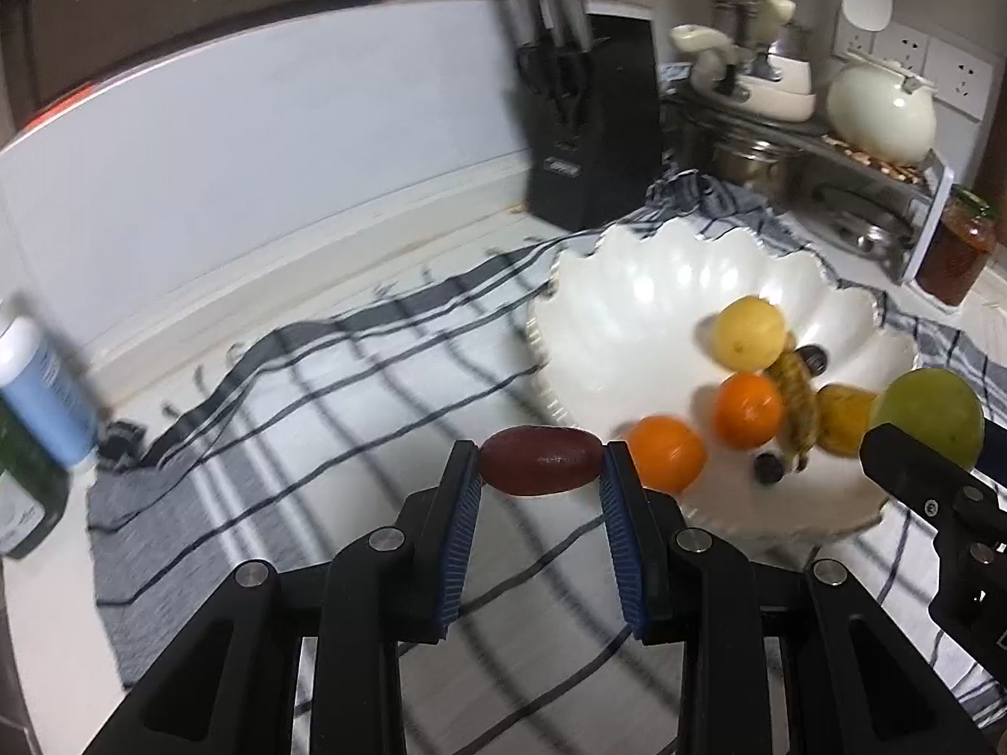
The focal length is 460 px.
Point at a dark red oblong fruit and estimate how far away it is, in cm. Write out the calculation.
Location: (526, 459)
Edges: (540, 426), (540, 494)
Apparent size = 494 - 426 = 68 px
True size ~ 1.8 cm
Distance from the camera = focal length * true size / apparent size = 460 * 1.8 / 68 = 12.2 cm
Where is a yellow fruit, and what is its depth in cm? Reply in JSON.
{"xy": [750, 331], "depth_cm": 29.6}
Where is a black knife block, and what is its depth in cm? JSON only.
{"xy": [592, 175], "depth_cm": 44.0}
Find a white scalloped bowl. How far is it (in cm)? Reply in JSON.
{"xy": [625, 320], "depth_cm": 35.1}
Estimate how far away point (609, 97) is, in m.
0.390
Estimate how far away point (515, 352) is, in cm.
34.7
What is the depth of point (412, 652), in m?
0.184
